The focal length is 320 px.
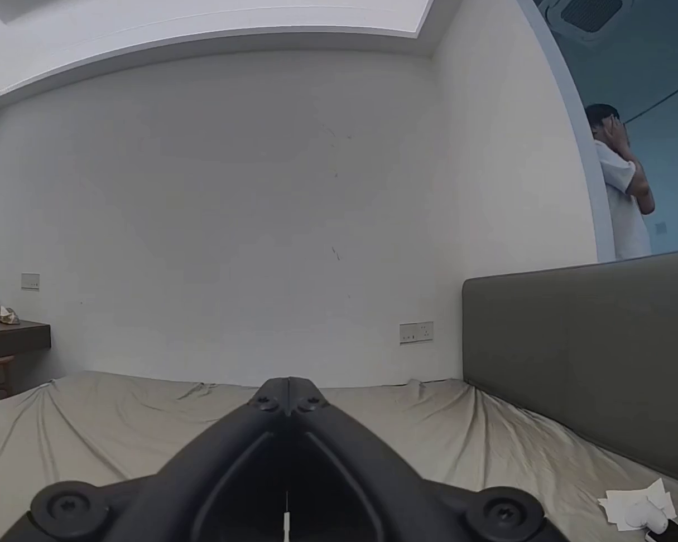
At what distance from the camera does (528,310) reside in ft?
3.371

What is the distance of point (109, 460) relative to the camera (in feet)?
1.971

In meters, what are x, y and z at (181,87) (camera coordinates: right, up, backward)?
(-0.899, 1.079, -1.484)

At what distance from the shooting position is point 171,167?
1.454m

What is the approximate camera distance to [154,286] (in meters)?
1.412

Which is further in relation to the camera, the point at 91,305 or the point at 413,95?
the point at 413,95

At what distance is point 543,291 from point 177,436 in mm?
1281

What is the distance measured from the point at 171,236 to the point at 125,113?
0.873 m

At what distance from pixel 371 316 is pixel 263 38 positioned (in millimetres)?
1660

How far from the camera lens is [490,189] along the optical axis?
1.357 meters

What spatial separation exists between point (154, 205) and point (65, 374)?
1.154m

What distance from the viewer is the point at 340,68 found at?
1.612m

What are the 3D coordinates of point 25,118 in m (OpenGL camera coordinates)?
(-2.234, 1.083, -1.312)

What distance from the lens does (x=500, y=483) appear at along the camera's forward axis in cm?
60.7

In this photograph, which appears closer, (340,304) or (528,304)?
(528,304)

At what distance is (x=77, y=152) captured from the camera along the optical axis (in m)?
1.376

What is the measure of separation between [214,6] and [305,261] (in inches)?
62.06

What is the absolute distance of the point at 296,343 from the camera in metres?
1.489

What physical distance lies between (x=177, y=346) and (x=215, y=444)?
1.577 meters

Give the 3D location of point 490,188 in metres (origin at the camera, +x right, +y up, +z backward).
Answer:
(0.715, 0.364, -1.349)
